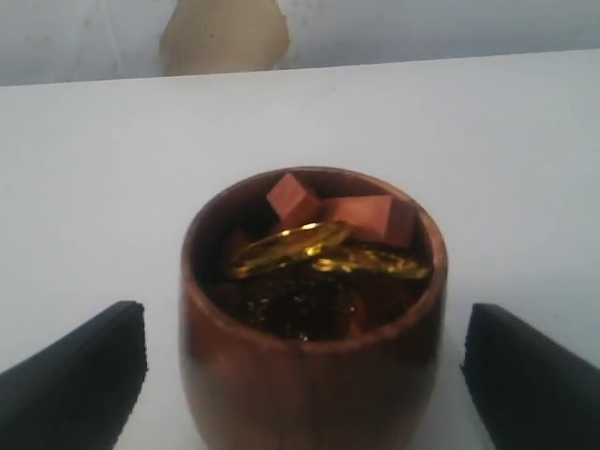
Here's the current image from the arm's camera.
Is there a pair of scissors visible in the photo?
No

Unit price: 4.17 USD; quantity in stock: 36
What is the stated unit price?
4.17 USD

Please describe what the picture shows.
A round brown container holding reddish blocks and shiny gold-coloured pieces stands on a white surface, with two dark, blurred gripper fingers on either side of it.

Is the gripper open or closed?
Open

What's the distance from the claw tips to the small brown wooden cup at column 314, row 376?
approximately 25 mm

